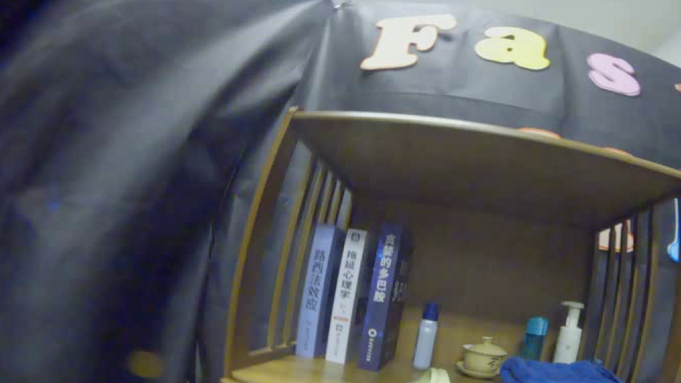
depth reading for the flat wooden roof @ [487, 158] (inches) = 16.7
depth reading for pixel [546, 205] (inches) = 20.4
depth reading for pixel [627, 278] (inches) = 15.1
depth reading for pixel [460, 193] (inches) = 22.8
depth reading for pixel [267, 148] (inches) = 34.1
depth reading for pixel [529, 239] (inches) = 23.6
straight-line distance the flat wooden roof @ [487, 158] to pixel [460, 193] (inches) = 6.6
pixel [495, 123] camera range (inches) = 31.6
